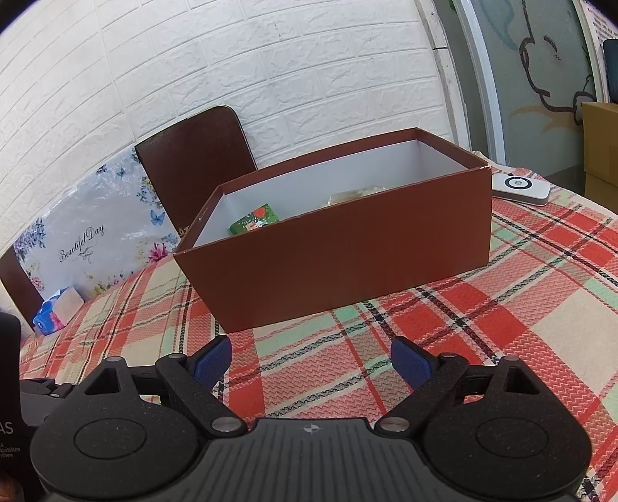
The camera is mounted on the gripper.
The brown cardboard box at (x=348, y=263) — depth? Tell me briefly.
That's 24.2 centimetres.
